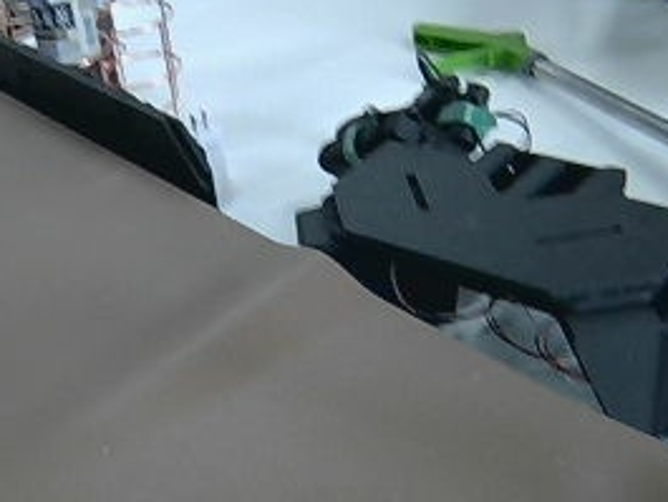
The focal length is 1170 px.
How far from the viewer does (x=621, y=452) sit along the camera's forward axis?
0.626 metres

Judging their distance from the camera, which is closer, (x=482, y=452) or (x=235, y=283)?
(x=482, y=452)

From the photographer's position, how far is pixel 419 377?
2.289ft

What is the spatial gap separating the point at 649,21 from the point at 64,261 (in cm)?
74.8

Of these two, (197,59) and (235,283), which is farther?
(197,59)

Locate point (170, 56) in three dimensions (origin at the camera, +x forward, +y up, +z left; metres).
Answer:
(1.267, 0.208, 0.176)

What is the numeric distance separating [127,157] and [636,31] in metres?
0.603

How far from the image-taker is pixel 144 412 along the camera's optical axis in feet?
2.269

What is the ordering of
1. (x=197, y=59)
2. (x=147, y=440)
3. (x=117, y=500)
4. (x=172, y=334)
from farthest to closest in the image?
(x=197, y=59) > (x=172, y=334) > (x=147, y=440) > (x=117, y=500)

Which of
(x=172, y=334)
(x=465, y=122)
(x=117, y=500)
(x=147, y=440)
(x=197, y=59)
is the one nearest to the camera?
(x=117, y=500)

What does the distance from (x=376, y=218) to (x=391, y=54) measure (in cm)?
55.4

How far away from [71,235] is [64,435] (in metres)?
0.234

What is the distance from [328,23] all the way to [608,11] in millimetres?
310

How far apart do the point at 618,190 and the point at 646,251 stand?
0.076 m

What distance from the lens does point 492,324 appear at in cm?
83.6

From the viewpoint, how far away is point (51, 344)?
763mm

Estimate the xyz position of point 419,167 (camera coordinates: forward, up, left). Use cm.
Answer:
(86.7, 5.9, -6.0)

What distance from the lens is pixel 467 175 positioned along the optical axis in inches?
33.43

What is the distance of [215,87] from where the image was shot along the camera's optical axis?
131.6cm

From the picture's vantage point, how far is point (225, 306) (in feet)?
2.544

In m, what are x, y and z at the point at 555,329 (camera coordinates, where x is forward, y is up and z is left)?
(0.825, -0.055, -0.150)

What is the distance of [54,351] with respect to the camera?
2.475 feet

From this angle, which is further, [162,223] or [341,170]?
[341,170]
